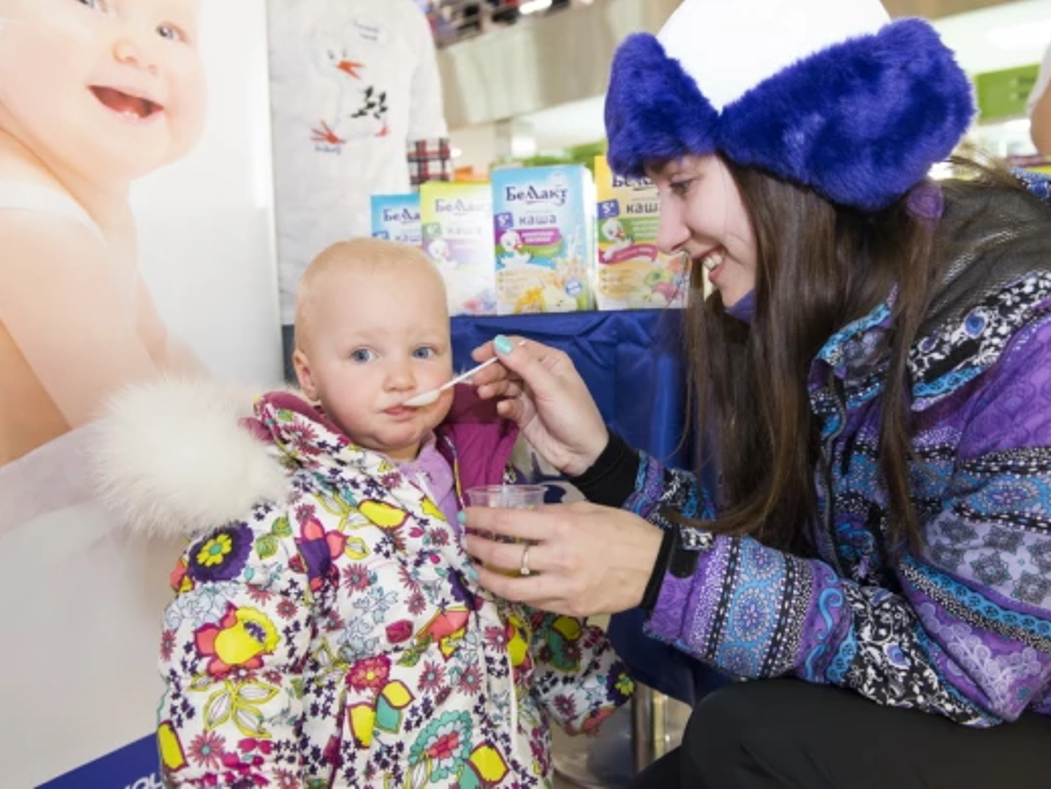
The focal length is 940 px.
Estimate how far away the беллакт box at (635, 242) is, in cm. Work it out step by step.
Endpoints: (604, 155), (607, 310)
Actual size: about 34.1 cm
Size in pixels = sqrt((607 - 604)^2 + (310 - 155)^2) = 155 px
Distance = focal length * actual size / size in pixels = 940 * 34.1 / 155 = 206.8 cm
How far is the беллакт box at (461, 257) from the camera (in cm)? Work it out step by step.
Endpoints: (455, 182), (462, 314)
Actual size: about 32.1 cm
Size in pixels = sqrt((462 - 455)^2 + (314 - 182)^2) = 132 px
Distance = focal length * actual size / size in pixels = 940 * 32.1 / 132 = 228.6 cm
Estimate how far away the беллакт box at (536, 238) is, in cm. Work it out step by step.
Endpoints: (543, 165), (543, 312)
Actual size: about 33.1 cm
Size in pixels = 312 - 165 = 147 px
Distance = focal length * actual size / size in pixels = 940 * 33.1 / 147 = 211.7 cm
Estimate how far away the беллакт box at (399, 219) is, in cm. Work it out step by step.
Endpoints: (416, 192), (416, 246)
Actual size: about 13.7 cm
Size in pixels = 246 - 192 = 54 px
Distance = focal length * actual size / size in pixels = 940 * 13.7 / 54 = 238.5 cm
